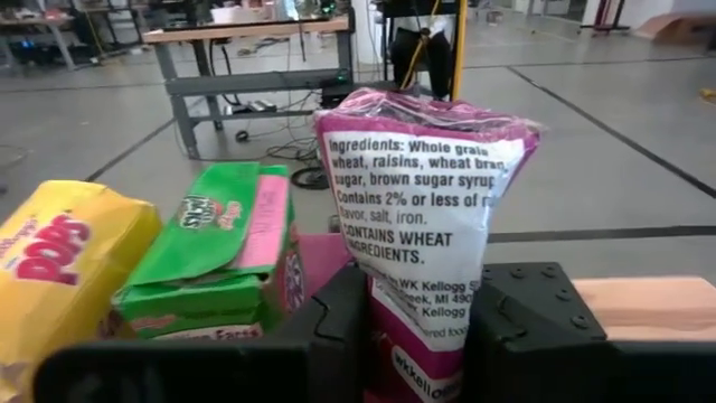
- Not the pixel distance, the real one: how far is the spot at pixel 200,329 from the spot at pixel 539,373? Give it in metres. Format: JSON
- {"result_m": 0.086}
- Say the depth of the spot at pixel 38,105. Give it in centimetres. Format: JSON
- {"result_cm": 379.7}
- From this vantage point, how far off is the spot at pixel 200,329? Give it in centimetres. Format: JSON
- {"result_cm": 9.9}
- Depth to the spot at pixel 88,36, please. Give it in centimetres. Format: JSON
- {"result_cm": 535.4}
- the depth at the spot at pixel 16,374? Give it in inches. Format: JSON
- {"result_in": 2.9}
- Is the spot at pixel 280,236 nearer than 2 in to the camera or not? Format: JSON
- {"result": false}
